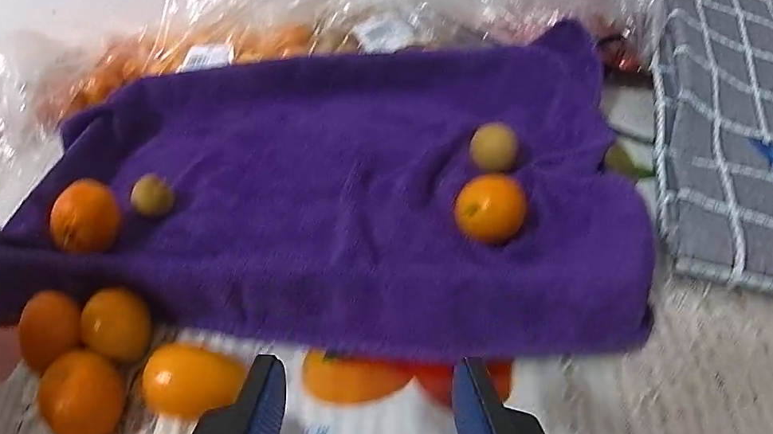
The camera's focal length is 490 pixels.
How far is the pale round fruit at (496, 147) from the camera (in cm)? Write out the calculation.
Real span: about 2.7 cm
Opposite edges: (470, 149), (519, 146)
Span in pixels = sqrt((519 - 470)^2 + (149 - 146)^2) = 49 px
Depth = focal length * real span / span in pixels = 490 * 2.7 / 49 = 27.0 cm
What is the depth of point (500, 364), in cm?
18.5
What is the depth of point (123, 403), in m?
0.19
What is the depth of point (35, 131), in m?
0.37
